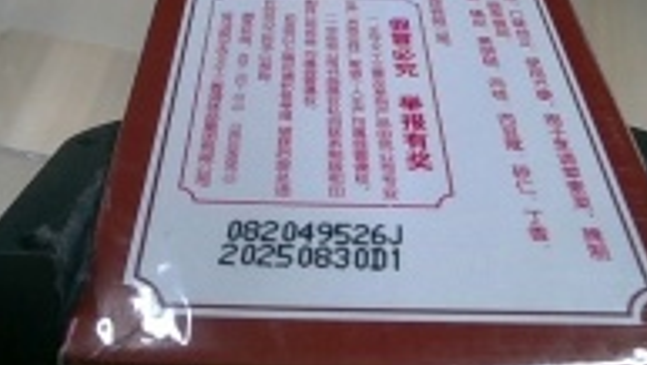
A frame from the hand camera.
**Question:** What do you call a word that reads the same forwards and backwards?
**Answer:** A palindrome

**Question:** Can you tell how far the spot at [494, 8] is from the camera? Round it.
**Answer:** Close to 10 cm.

**Question:** The red-bordered printed carton at [377, 108] and the spot at [447, 306]: distance? Round it.
**Answer:** It's about 3 cm.

**Question:** Tell me the distance from the viewpoint to the red-bordered printed carton at [377, 108]. Round it.
**Answer:** Depth: 9 cm.

**Question:** What distance separates the spot at [179, 333] from the camera? Round it.
**Answer:** Looks like 7 cm.

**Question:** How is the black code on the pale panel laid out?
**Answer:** It is stamped in two lines of black characters, one above the other.

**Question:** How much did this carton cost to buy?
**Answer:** The photo can't tell us.

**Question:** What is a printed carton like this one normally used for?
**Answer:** Packaging a product

